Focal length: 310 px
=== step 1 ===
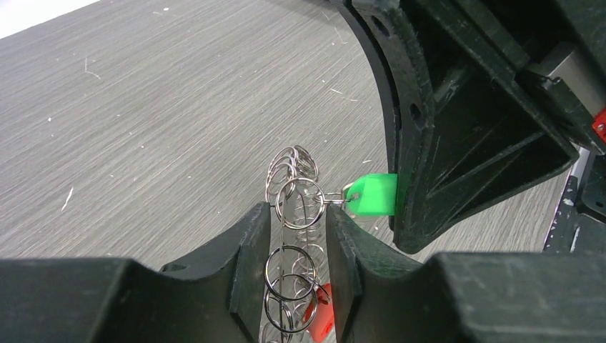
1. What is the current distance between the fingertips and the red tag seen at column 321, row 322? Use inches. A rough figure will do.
5 inches
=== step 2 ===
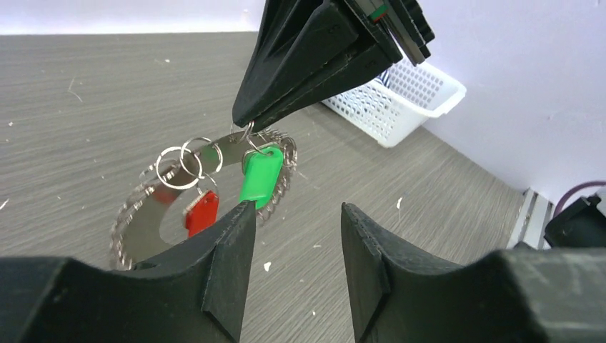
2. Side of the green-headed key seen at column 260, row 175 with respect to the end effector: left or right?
Left
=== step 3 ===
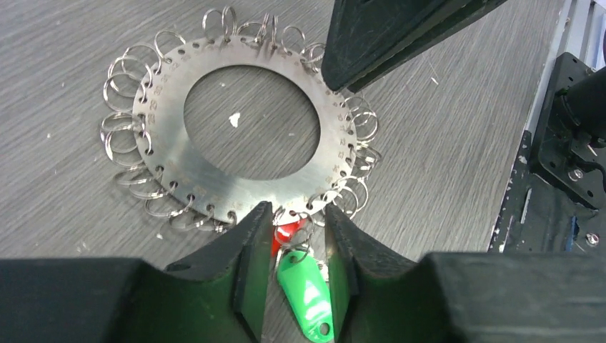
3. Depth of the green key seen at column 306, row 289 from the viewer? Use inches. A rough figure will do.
6 inches
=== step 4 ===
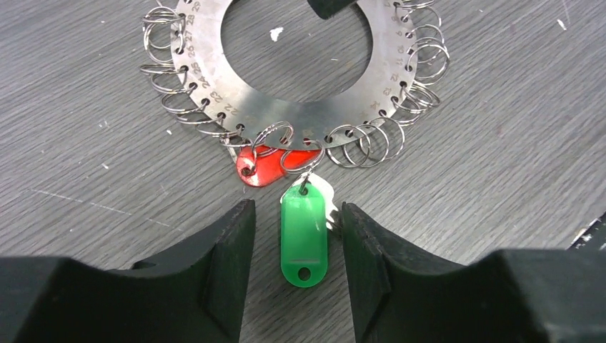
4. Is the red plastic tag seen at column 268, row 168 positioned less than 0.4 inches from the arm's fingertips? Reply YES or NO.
NO
